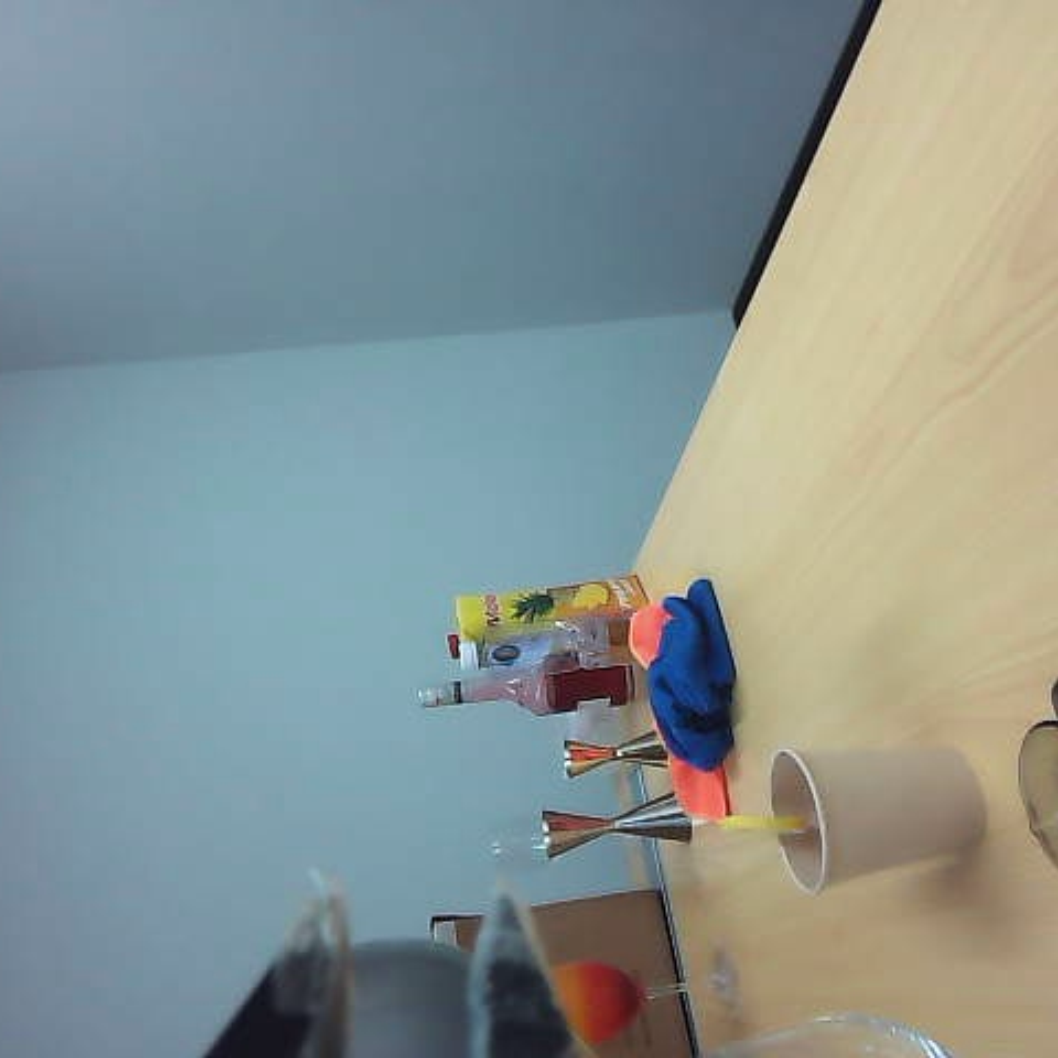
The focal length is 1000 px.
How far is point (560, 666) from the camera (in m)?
1.208
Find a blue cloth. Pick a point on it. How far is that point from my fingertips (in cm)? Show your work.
Where the fingertips would meet: at (414, 916), depth ≈ 9.6 cm
Blue cloth: at (695, 671), depth ≈ 91.3 cm
Forward = object depth - fingertip depth = 91.3 - 9.6 = 81.7 cm
Right of the fingertips ≈ 17.9 cm
Down from the fingertips ≈ 9.5 cm
Distance = √(forward² + right² + down²) = √(81.7² + 17.9² + 9.5²) = 84.2 cm
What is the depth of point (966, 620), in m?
0.531
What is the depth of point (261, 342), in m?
2.582
